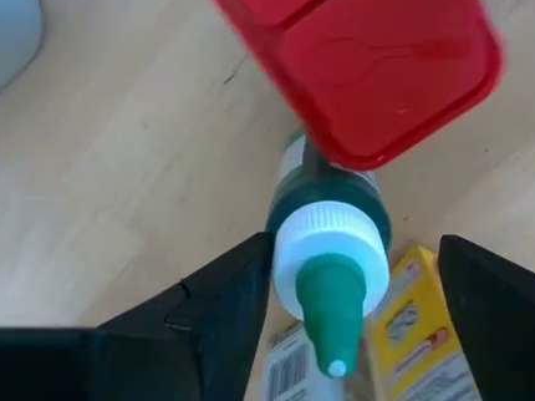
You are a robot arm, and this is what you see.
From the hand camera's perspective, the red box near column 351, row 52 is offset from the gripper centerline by 2 in up.
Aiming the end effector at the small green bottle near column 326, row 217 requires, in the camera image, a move up.
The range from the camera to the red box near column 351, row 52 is 3 in.
